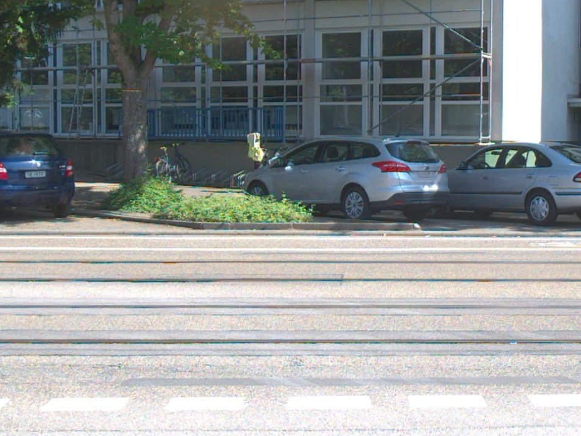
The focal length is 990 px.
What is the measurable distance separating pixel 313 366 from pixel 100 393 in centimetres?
139

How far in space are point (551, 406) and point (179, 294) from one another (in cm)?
462

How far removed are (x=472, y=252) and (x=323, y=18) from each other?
51.4 feet

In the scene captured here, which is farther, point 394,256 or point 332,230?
point 332,230

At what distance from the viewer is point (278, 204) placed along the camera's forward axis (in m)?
16.6

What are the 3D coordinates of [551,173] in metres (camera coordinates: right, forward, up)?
(4.52, 16.82, 0.72)

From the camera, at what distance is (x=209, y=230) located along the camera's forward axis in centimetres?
1597

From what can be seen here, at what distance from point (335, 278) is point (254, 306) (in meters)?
1.82

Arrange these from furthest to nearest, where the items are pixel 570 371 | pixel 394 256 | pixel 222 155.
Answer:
pixel 222 155
pixel 394 256
pixel 570 371

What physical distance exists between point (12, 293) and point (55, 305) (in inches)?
32.7

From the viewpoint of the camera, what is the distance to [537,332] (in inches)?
295

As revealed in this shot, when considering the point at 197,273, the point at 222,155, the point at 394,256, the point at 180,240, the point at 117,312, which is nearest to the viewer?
the point at 117,312

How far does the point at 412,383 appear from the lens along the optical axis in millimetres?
6121

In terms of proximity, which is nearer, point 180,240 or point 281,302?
point 281,302

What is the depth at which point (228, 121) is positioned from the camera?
89.4 ft

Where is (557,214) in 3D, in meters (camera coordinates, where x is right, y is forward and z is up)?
(4.63, 16.84, 0.04)

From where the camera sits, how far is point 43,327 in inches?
316

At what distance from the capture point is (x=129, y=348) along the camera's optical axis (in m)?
7.27

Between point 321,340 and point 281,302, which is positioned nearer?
point 321,340

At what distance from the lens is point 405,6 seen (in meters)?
26.0

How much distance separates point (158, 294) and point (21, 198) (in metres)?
8.43

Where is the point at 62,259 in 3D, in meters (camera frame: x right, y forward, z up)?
(-2.73, 12.31, -0.47)

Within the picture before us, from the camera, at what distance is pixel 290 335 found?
757 centimetres
